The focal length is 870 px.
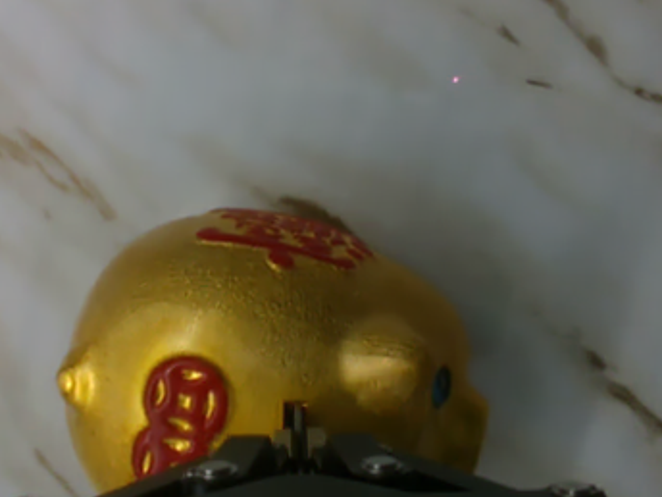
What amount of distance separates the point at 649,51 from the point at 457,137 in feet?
0.284

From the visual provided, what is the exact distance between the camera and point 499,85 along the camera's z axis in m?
0.371

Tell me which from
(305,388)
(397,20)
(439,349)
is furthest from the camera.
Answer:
(397,20)

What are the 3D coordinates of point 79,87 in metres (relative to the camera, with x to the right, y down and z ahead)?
(-0.112, -0.072, 0.385)

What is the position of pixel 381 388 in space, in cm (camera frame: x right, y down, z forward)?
(1.6, 4.5, 28.2)

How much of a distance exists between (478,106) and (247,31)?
0.346 feet

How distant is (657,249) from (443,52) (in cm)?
12.5

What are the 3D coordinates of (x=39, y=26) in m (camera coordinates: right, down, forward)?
(-0.130, -0.099, 0.381)

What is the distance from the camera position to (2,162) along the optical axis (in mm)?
394

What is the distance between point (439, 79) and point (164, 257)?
0.482ft

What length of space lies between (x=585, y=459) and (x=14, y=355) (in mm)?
268

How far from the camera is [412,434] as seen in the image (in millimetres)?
294

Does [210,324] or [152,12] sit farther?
[152,12]

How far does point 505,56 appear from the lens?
369 mm

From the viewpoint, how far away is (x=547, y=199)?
14.91 inches

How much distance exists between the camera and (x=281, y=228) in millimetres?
317

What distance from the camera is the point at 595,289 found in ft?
1.261

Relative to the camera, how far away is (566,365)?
1.284 ft

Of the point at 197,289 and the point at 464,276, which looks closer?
the point at 197,289

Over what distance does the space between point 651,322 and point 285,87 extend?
190 mm

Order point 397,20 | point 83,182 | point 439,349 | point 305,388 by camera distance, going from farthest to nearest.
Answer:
point 83,182
point 397,20
point 439,349
point 305,388

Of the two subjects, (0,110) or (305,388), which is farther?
(0,110)

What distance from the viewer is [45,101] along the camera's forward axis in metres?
0.387
